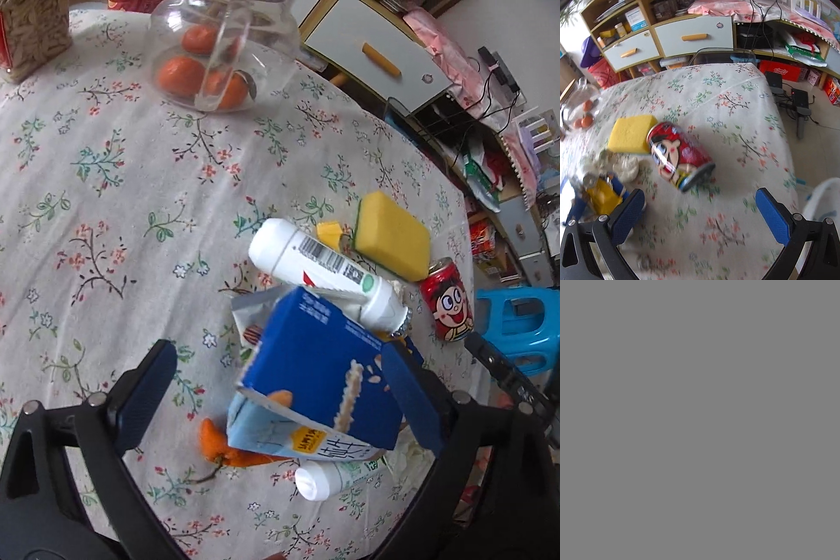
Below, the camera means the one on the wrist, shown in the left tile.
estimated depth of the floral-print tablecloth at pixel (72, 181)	13 centimetres
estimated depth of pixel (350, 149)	26 centimetres
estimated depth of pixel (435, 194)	33 centimetres
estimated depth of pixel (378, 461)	17 centimetres
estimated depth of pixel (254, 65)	21 centimetres
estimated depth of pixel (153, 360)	9 centimetres
